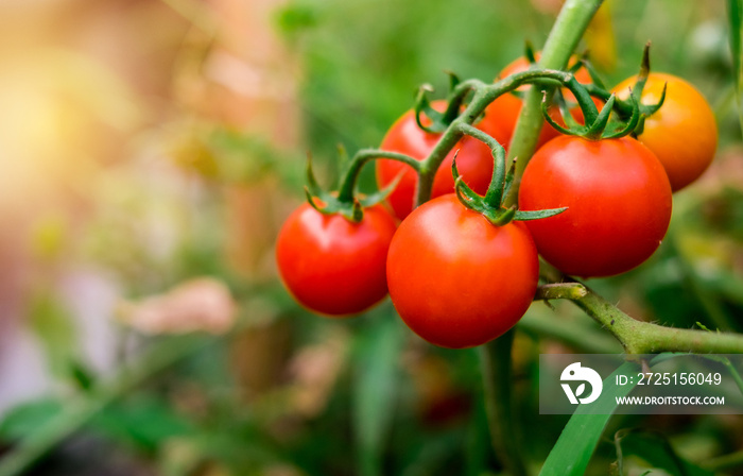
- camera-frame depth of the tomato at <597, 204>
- 204 mm.
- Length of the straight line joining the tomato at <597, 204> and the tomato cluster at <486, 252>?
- 32 mm.
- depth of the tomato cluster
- 201 mm.
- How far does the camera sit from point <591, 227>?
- 203 mm.
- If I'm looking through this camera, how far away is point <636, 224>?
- 204 mm.
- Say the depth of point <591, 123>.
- 205 mm.
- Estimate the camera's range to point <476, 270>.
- 202 mm.
